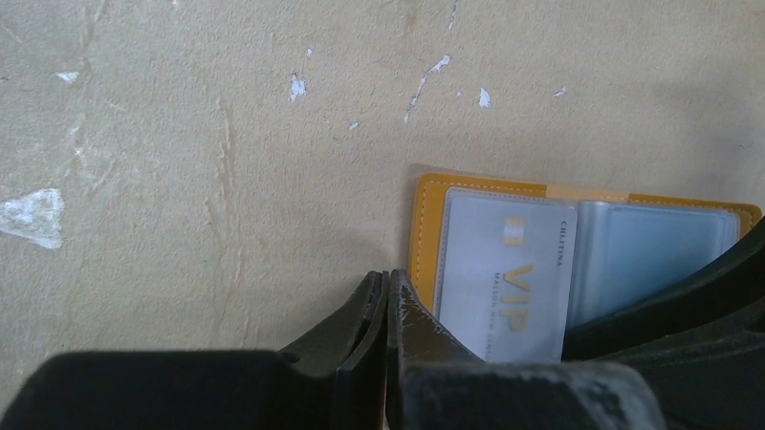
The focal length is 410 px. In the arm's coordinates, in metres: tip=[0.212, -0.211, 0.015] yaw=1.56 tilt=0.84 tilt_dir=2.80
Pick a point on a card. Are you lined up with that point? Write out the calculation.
Card: at (506, 283)
Spot straight below the gripper: (384, 276)
Gap right in the picture ≈ 0.045 m
Gap up in the picture ≈ -0.004 m
Picture right, in the arm's axes = (cos(yaw), sin(yaw)) = (cos(1.56), sin(1.56)) = (0.011, 1.000)
Picture up, in the arm's axes = (-sin(yaw), cos(yaw)) = (-1.000, 0.011)
Move = gap right · picture right + gap up · picture up = 0.045 · (0.011, 1.000) + (-0.004) · (-1.000, 0.011) = (0.004, 0.045) m
Target = tip + move = (0.212, -0.211) + (0.004, 0.045) = (0.216, -0.166) m
Distance to move = √(0.004² + 0.045²) = 0.045 m
Lined up (within 0.02 m)? 0.045 ≥ 0.02, so no
